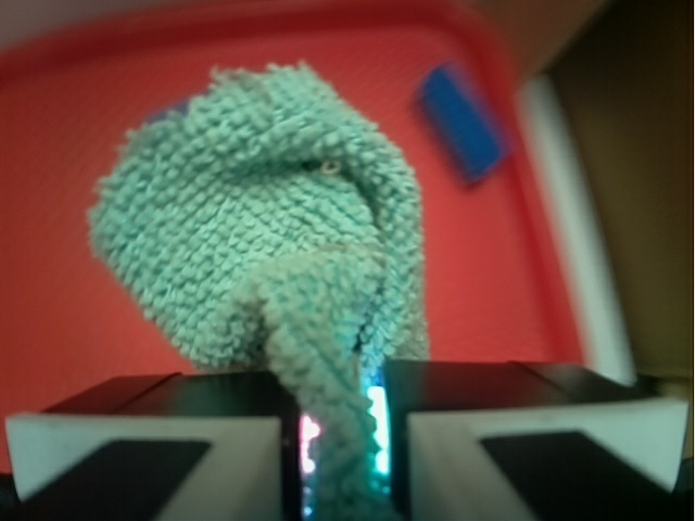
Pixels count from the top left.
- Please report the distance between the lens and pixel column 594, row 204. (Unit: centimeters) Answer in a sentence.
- Relative to the camera, pixel column 594, row 204 sits at a depth of 25.0 centimeters.
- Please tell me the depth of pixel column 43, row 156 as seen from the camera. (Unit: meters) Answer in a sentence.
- Seen from the camera, pixel column 43, row 156 lies at a depth of 0.194 meters.
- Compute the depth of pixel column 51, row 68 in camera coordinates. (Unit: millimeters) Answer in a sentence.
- The range from the camera to pixel column 51, row 68 is 202 millimeters.
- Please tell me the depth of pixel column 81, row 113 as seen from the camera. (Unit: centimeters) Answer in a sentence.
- Seen from the camera, pixel column 81, row 113 lies at a depth of 20.1 centimeters.
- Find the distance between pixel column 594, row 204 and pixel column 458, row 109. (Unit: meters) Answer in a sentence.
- In the real scene, pixel column 594, row 204 and pixel column 458, row 109 are separated by 0.128 meters, point to point.
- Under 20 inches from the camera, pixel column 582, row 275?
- Yes
